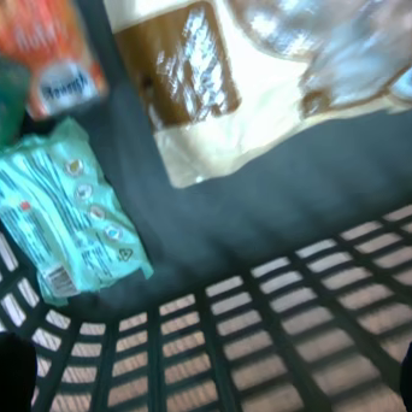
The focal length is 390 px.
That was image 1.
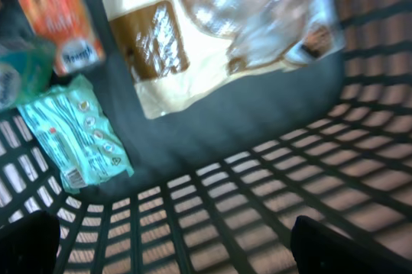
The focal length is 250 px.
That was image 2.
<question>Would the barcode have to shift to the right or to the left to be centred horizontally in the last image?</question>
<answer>right</answer>
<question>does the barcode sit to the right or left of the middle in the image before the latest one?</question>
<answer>left</answer>
